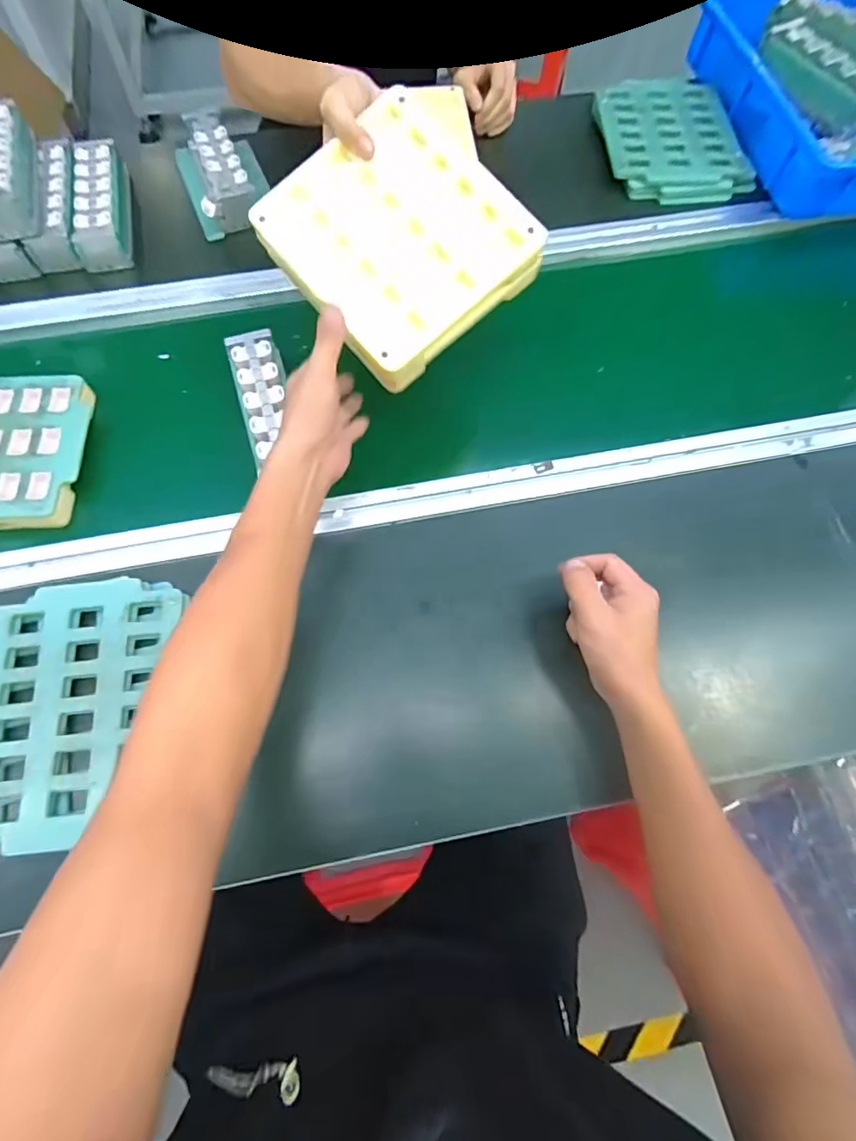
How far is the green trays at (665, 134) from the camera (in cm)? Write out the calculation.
Edges: (596, 93), (755, 189)
Actual span ≈ 27.2 cm
Apparent span = √((755 - 596)² + (189 - 93)²) = 186 px
Focal length ≈ 480 px
Distance = focal length × actual span / apparent span = 480 × 27.2 / 186 = 70.2 cm
